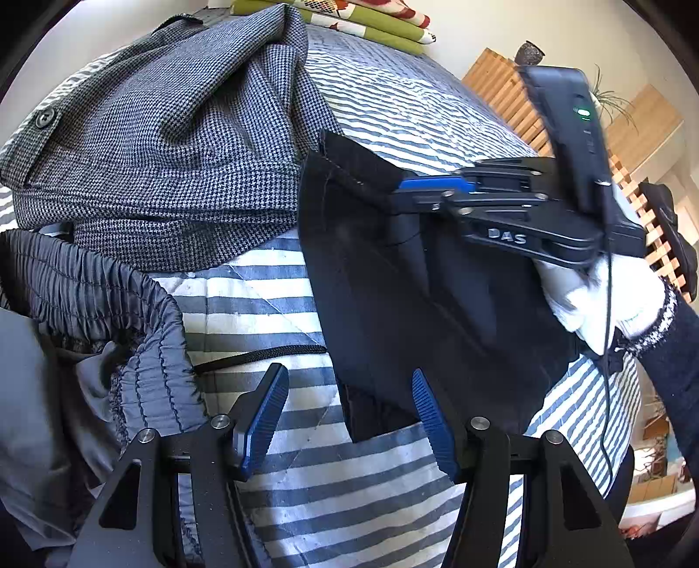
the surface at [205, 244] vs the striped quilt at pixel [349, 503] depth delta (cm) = 2.4
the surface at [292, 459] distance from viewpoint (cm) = 10.9
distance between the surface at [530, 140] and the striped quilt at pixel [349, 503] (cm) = 118.1
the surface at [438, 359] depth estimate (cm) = 15.8
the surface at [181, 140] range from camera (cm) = 11.6
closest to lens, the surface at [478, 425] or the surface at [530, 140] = surface at [478, 425]
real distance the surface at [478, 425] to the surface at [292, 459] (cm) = 8.4
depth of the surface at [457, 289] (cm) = 17.8
